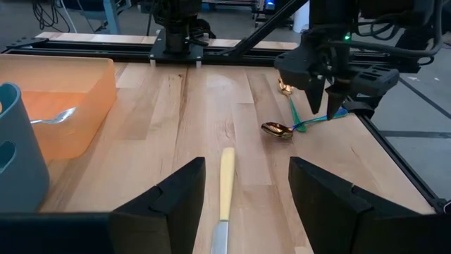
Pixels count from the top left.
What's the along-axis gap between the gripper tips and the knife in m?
0.188 m.

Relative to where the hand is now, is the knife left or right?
Left.

